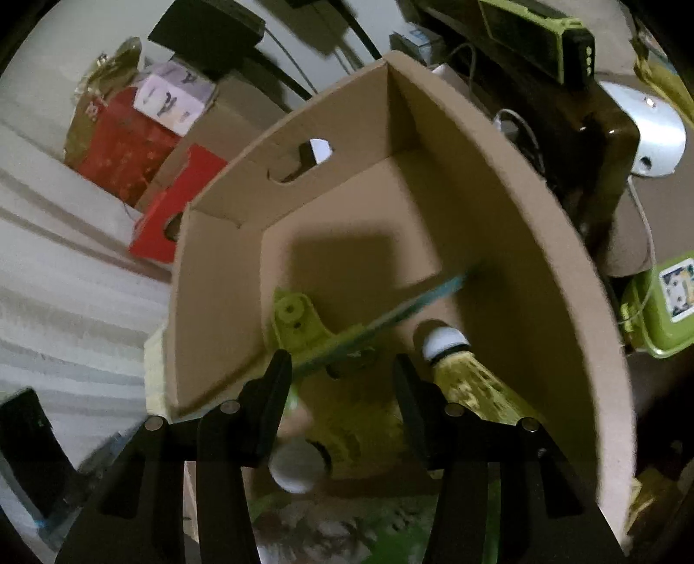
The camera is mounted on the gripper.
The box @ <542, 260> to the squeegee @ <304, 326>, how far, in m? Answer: 0.162 m
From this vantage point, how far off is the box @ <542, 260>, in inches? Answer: 2.6 in
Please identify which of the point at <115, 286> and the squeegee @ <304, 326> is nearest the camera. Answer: the squeegee @ <304, 326>
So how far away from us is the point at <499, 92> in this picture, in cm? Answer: 29.7 cm
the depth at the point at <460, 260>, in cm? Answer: 16.0 cm
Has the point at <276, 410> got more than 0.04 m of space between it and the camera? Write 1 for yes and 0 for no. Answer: 1
